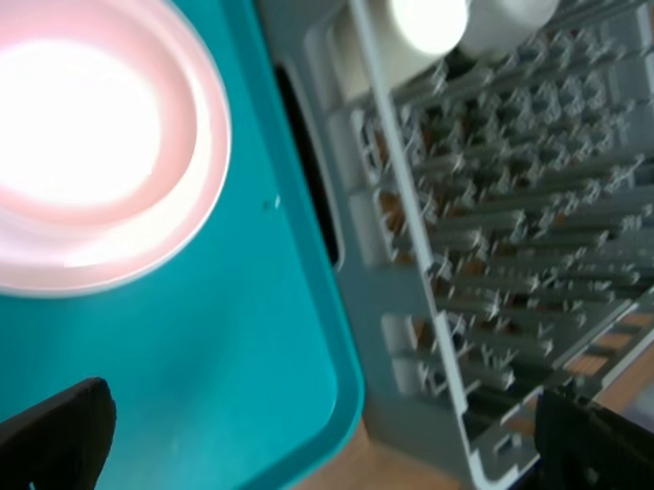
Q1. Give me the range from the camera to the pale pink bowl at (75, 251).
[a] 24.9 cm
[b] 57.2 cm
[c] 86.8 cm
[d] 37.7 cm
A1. a

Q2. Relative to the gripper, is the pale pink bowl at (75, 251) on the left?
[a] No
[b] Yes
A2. b

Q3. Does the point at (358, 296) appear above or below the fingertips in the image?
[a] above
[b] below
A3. a

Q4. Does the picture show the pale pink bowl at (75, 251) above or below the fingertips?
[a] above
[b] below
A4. a

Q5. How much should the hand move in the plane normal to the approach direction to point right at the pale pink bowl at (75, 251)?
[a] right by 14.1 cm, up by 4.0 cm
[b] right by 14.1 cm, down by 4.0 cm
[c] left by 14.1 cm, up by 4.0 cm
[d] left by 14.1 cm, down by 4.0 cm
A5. d

